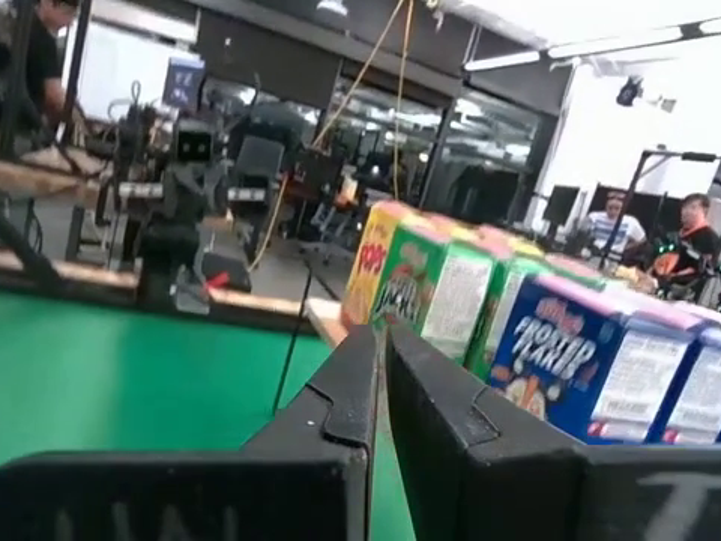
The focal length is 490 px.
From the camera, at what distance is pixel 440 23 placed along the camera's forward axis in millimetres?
4720

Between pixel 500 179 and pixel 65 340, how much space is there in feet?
15.975

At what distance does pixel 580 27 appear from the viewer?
4.108m

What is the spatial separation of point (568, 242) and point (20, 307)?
378.2 cm

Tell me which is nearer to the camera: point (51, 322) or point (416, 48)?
point (51, 322)

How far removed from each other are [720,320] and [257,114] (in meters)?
4.642

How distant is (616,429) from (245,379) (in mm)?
482

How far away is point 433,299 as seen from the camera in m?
0.304

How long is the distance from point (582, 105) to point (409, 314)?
516.1 centimetres

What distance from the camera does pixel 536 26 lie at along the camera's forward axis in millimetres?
4342

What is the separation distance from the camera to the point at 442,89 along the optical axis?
15.852ft

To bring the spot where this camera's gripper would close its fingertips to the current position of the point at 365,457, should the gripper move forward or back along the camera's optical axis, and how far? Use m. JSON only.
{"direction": "back", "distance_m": 0.054}

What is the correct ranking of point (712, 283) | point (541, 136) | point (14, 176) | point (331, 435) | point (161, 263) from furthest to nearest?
1. point (541, 136)
2. point (712, 283)
3. point (14, 176)
4. point (161, 263)
5. point (331, 435)

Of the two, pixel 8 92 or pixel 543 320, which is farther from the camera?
pixel 8 92

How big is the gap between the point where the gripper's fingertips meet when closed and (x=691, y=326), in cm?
19.9

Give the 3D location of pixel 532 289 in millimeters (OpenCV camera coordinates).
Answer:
(91, 10, 265)

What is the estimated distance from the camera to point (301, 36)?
4.494 m

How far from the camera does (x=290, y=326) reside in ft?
2.723

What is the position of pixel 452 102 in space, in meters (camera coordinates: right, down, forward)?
(0.901, -1.641, 4.859)

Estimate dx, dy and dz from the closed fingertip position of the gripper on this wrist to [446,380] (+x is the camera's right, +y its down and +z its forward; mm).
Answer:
(6, -1, -32)

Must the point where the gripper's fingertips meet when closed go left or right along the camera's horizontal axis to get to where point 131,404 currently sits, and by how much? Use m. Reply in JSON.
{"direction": "left", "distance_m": 0.244}

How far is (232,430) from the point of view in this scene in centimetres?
51.0

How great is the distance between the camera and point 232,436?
1.634 feet

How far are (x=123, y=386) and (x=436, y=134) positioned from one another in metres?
4.713

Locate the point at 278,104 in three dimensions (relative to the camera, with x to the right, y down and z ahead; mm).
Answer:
(-759, -1532, 4539)

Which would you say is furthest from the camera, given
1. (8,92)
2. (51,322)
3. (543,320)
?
(8,92)

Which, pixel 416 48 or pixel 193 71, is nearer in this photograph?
pixel 193 71
